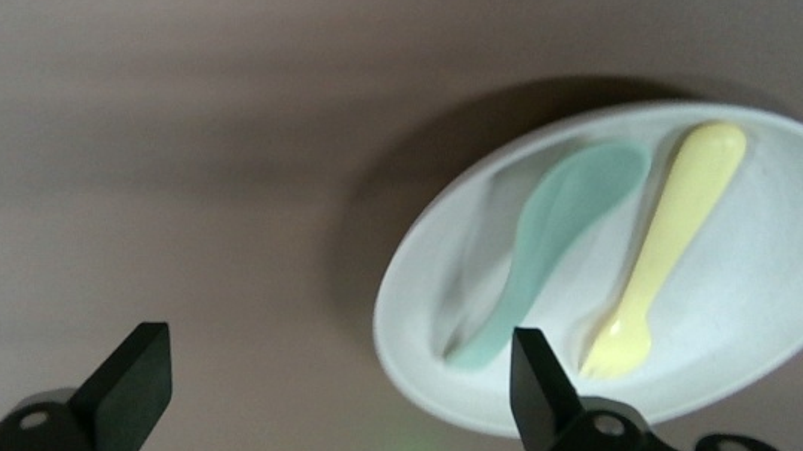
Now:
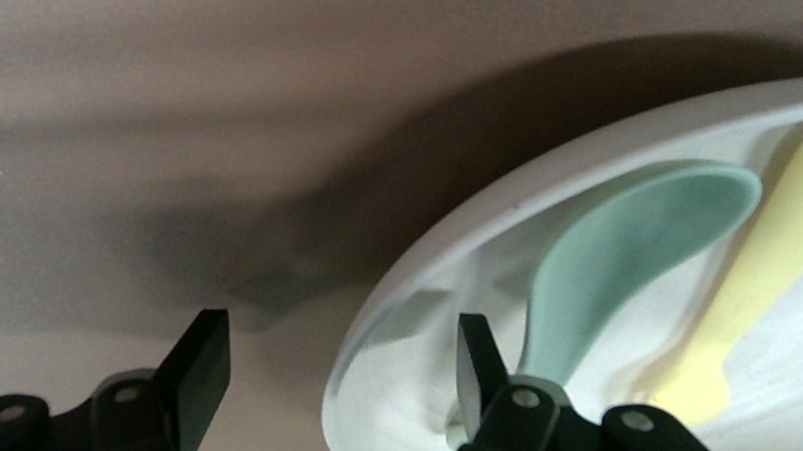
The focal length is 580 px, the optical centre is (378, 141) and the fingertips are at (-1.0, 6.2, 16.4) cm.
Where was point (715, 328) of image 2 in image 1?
[639, 283]
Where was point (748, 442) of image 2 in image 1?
[671, 389]
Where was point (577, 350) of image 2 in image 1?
[535, 291]
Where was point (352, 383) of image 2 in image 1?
[391, 301]
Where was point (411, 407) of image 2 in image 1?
[423, 327]
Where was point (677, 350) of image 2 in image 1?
[616, 303]
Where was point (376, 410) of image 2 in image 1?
[405, 324]
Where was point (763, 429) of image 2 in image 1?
[681, 379]
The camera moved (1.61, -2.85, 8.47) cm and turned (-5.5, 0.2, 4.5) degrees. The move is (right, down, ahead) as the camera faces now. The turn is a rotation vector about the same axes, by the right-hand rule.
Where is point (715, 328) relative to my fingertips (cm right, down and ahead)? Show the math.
In image 1: (639, 283)
Lens distortion: small
With the camera's turn undone = (639, 283) rotated by (5.5, -0.2, -4.5) degrees = (640, 205)
Parallax in y = 205 - 328 = -123 px
Pixels from centre = 205 - 141 = 64 px
Depth = (focal length * move down - pixels from centre * move ahead) / parallax = (580 * (-2.85) - 64 * 8.47) / (-123) = (-1653 - 542.08) / (-123) = -2195.08 / (-123) = 17.8 cm
Right of the camera ≈ 10.5 cm
Down from the camera ≈ 5.8 cm
Offset = (right, down, depth) - fingertips = (10.5, 5.8, 17.8) - (-1.0, 6.2, 16.4) = (11.5, -0.4, 1.4) cm
Between the fingers? no
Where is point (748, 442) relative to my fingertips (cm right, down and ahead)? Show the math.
In image 1: (671, 389)
Lens distortion: small
With the camera's turn undone = (671, 389) rotated by (5.5, -0.2, -4.5) degrees = (675, 303)
Parallax in y = 303 - 442 = -139 px
Pixels from centre = 303 - 141 = 162 px
Depth = (focal length * move down - pixels from centre * move ahead) / parallax = (580 * (-2.85) - 162 * 8.47) / (-139) = (-1653 - 1372.14) / (-139) = -3025.14 / (-139) = 21.8 cm
Right of the camera ≈ 14.1 cm
Down from the camera ≈ 11.5 cm
Offset = (right, down, depth) - fingertips = (14.1, 11.5, 21.8) - (-1.0, 6.2, 16.4) = (15.1, 5.3, 5.4) cm
Between the fingers? no
